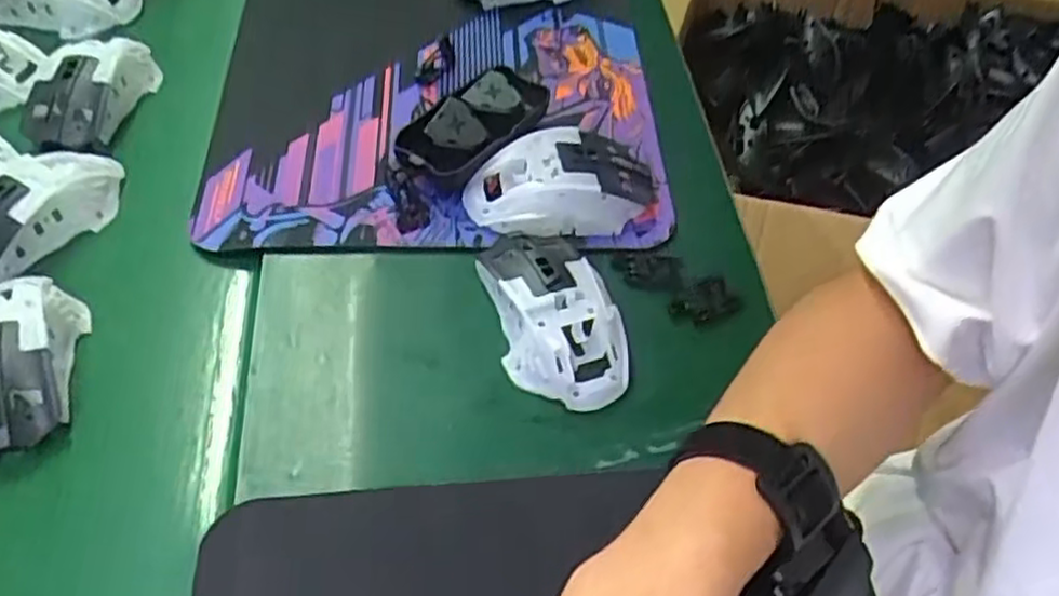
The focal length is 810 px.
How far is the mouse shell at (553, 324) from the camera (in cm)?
44.7
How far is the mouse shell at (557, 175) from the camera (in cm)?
50.3
